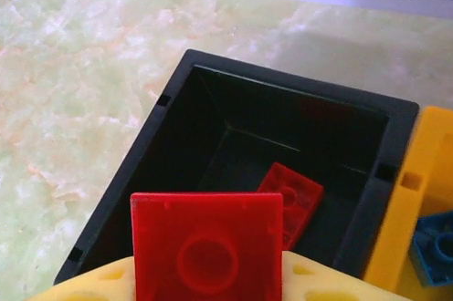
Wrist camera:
If the frame stays fixed, which way must the picture move to put the orange bin seen at [445, 176] in the centre, right or left?

Left.

To push the orange bin seen at [445, 176] off the farther of the photo's left and right edges, which side of it do I poke, left or right?

Right.

